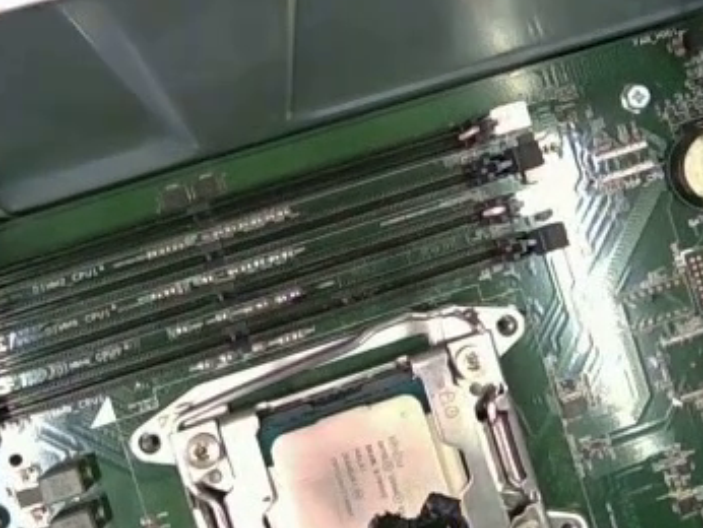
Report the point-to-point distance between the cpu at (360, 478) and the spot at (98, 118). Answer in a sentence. It comes to 0.11 m.
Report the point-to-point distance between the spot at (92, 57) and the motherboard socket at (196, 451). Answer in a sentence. It comes to 0.11 m.
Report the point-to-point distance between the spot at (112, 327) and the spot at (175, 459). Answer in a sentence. It comes to 0.04 m.
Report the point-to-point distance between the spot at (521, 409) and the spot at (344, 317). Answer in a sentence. It comes to 0.05 m.
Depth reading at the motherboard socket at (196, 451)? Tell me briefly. 0.20 m from the camera.
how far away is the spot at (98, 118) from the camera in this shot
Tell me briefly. 0.15 m, roughly.
